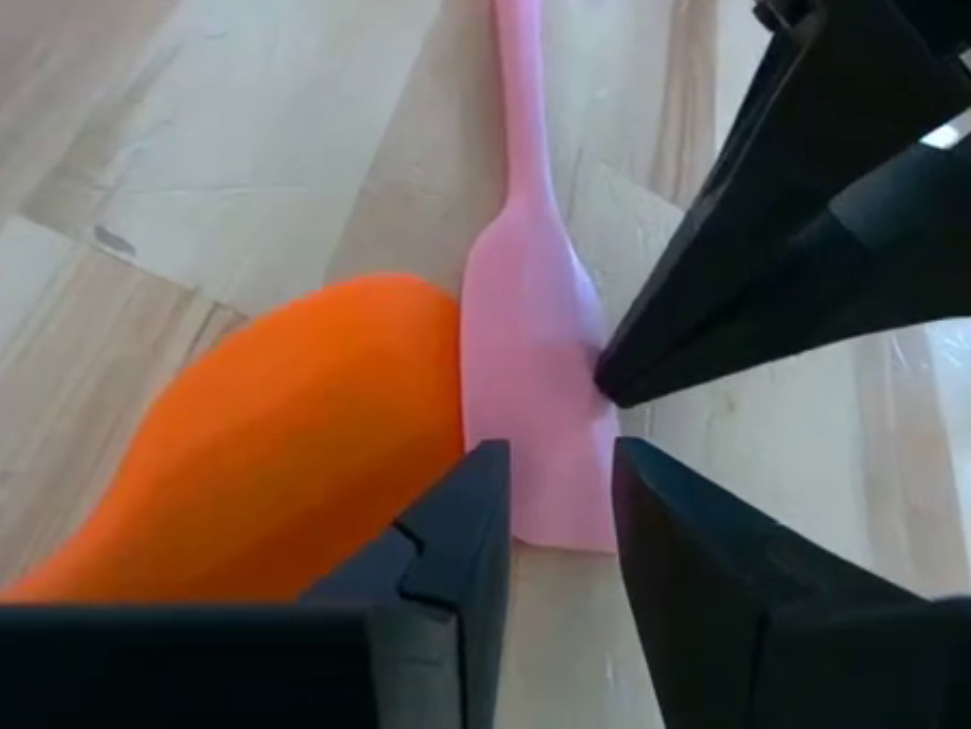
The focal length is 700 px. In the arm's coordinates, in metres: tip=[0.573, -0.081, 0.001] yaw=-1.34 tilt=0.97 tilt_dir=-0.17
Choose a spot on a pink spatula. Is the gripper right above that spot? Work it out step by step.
Pink spatula: at (529, 364)
Going straight down, the gripper lands at: (533, 487)
Gap right in the picture: about -0.002 m
Gap up in the picture: about 0.021 m
Picture right, in the arm's axes = (cos(yaw), sin(yaw)) = (cos(-1.34), sin(-1.34)) = (0.229, -0.973)
Picture up, in the arm's axes = (-sin(yaw), cos(yaw)) = (0.973, 0.229)
Move = gap right * picture right + gap up * picture up = -0.002 * (0.229, -0.973) + 0.021 * (0.973, 0.229) = (0.020, 0.007) m
Goal = tip + move = (0.573, -0.081) + (0.020, 0.007) = (0.593, -0.074) m
Length of the move = sqrt(0.020^2 + 0.007^2) = 0.021 m
Lined up (within 0.02 m)? 0.021 >= 0.02, so no
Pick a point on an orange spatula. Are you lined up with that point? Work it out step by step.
Orange spatula: at (271, 461)
Going straight down, the gripper lands at: (533, 487)
Gap right in the picture: about -0.043 m
Gap up in the picture: about -0.003 m
Picture right, in the arm's axes = (cos(yaw), sin(yaw)) = (cos(-1.34), sin(-1.34)) = (0.229, -0.973)
Picture up, in the arm's axes = (-sin(yaw), cos(yaw)) = (0.973, 0.229)
Move = gap right * picture right + gap up * picture up = -0.043 * (0.229, -0.973) + (-0.003) * (0.973, 0.229) = (-0.013, 0.041) m
Goal = tip + move = (0.573, -0.081) + (-0.013, 0.041) = (0.560, -0.040) m
Length of the move = sqrt((-0.013)^2 + 0.041^2) = 0.043 m
Lined up (within 0.02 m)? 0.043 >= 0.02, so no
